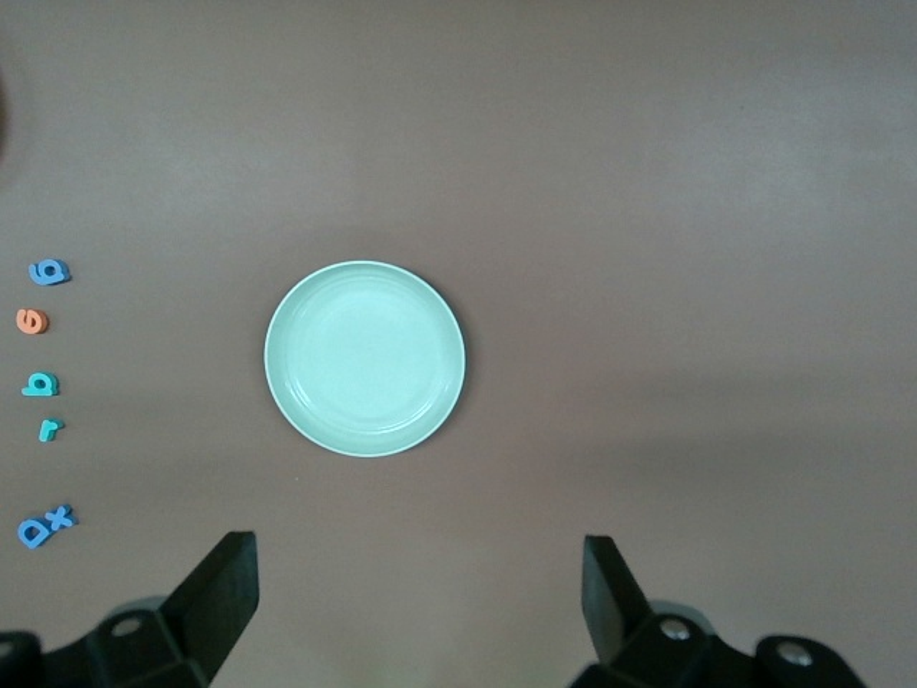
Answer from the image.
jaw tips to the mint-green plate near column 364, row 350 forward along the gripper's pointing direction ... 16.1in.
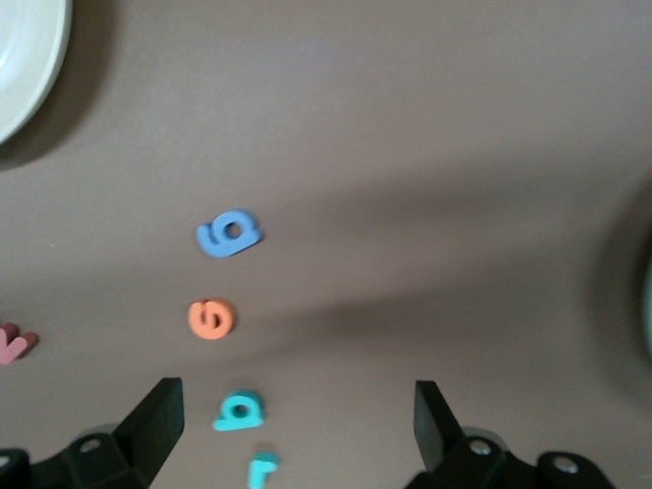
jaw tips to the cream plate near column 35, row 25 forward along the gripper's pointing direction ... 2.4in.
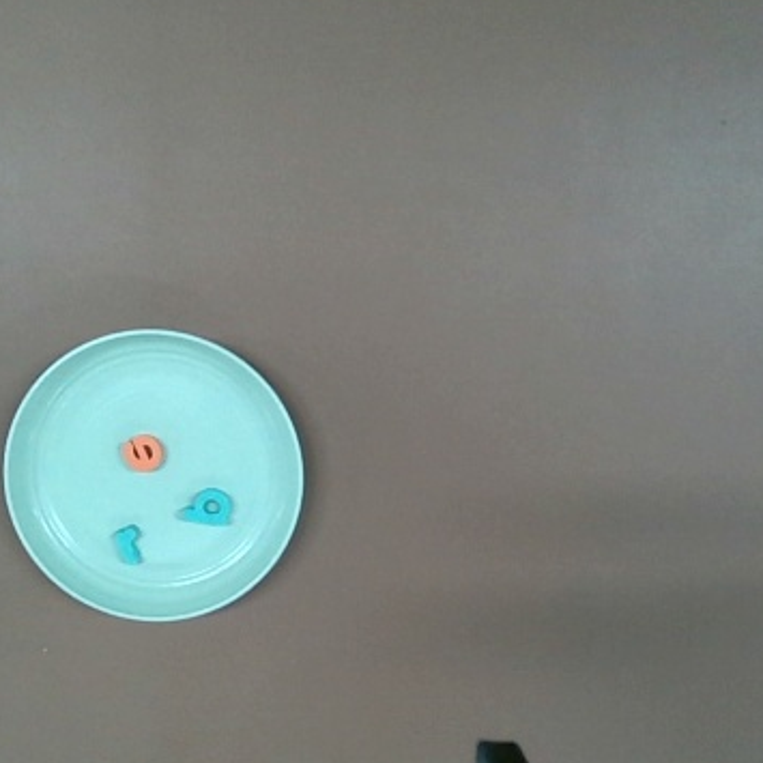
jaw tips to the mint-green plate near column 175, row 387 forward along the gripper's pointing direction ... 16.1in.
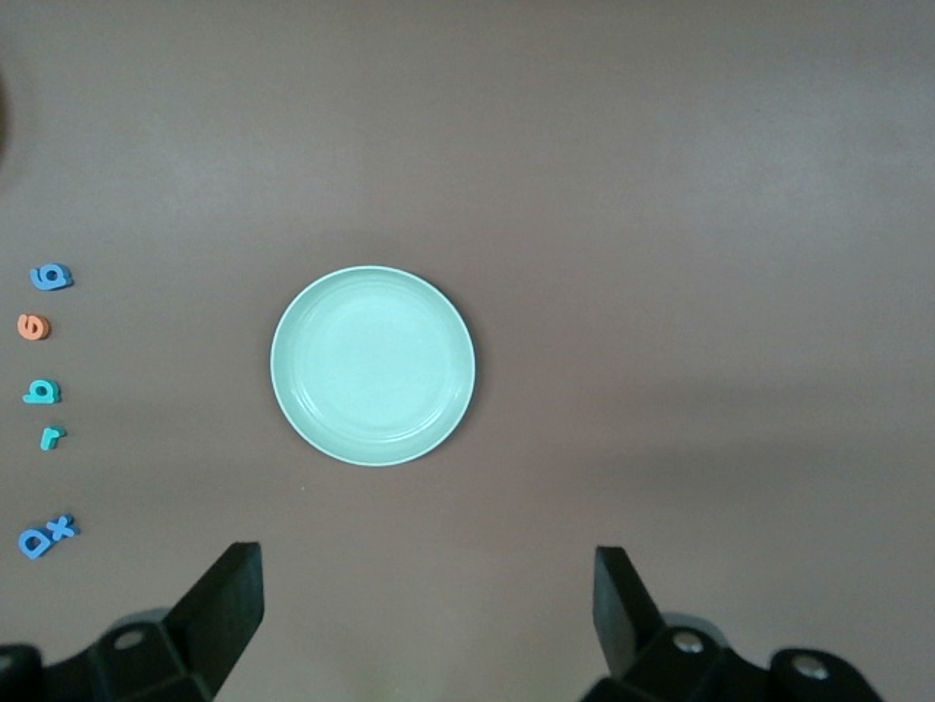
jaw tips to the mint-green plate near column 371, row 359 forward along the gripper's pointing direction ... 16.1in.
